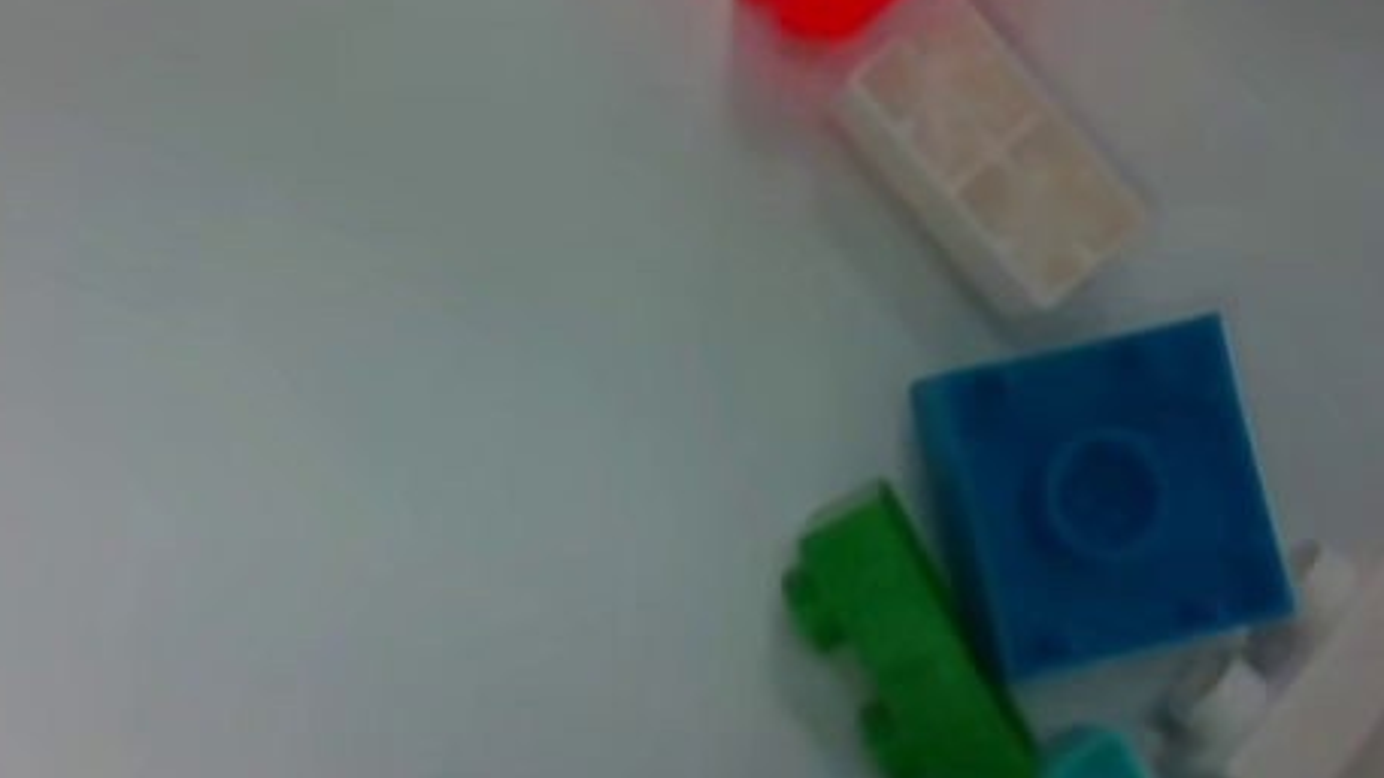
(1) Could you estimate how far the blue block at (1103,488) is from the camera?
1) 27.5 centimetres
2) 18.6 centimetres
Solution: 2) 18.6 centimetres
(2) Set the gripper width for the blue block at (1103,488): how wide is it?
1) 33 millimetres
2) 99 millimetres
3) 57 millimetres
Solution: 1) 33 millimetres
